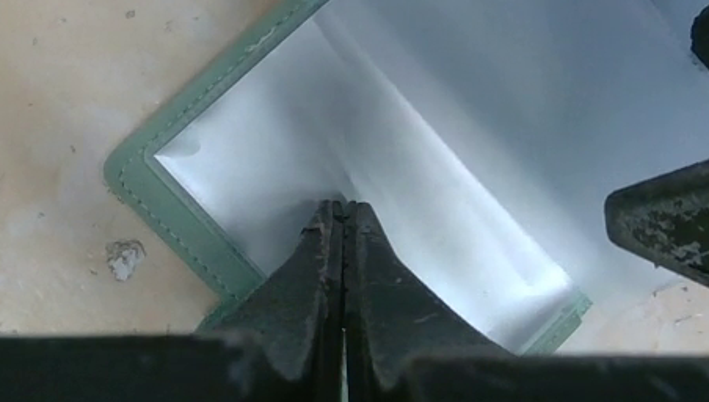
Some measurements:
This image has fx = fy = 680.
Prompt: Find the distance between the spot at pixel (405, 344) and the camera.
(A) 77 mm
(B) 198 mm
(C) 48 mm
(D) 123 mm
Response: (A) 77 mm

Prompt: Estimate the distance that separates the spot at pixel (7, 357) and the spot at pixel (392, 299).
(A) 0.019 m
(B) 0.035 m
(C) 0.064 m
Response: (C) 0.064 m

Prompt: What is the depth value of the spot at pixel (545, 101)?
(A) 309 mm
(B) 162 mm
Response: (B) 162 mm

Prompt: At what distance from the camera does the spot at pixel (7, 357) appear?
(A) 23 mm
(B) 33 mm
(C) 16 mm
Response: (B) 33 mm

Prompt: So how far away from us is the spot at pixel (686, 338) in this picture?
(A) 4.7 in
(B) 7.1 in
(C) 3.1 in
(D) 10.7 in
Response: (B) 7.1 in

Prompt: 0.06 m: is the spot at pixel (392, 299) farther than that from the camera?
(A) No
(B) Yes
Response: (B) Yes

